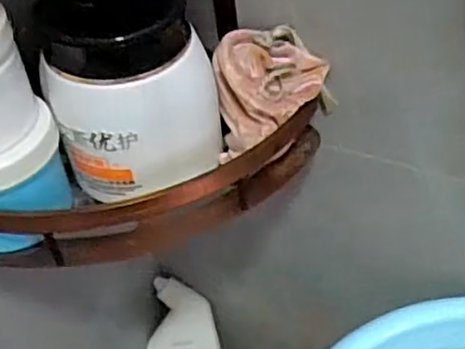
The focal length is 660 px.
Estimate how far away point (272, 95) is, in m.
0.433
